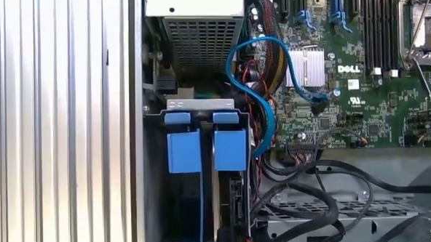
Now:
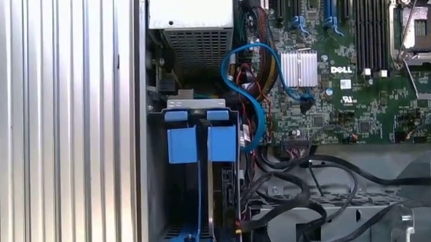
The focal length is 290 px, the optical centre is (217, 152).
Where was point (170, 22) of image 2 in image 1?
[171, 9]
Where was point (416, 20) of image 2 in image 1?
[426, 18]
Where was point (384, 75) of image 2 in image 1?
[395, 75]
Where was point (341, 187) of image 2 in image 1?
[347, 194]
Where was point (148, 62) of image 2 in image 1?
[145, 55]
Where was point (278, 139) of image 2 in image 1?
[282, 143]
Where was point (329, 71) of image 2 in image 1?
[336, 70]
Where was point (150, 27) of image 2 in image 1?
[147, 14]
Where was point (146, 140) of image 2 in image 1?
[143, 147]
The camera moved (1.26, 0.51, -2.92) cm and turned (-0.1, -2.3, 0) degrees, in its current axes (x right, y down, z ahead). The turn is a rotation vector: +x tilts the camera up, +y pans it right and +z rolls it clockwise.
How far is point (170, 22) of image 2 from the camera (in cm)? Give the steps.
Match in image 1: (171, 9)
Lens distortion: small
With the camera's turn undone = (171, 9) rotated by (0.1, 2.3, 0) degrees = (183, 9)
Shift in x = 183 - 170 = 13 px
Pixels from centre = 183 - 217 = -34 px
Depth = (focal length · move right - pixels from centre · move ahead) / shift = (290 · 1.26 - (-34) · (-2.92)) / 13 = (365.4 - 99.28) / 13 = 266.12 / 13 = 20.5 cm
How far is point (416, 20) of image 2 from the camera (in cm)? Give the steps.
Match in image 1: (426, 18)
Lens distortion: small
With the camera's turn undone = (426, 18) rotated by (0.1, 2.3, 0) degrees = (444, 13)
Shift in x = 444 - 416 = 28 px
Pixels from centre = 444 - 217 = 227 px
Depth = (focal length · move right - pixels from centre · move ahead) / shift = (290 · 1.26 - 227 · (-2.92)) / 28 = (365.4 - (-662.84)) / 28 = 1028.24 / 28 = 36.7 cm
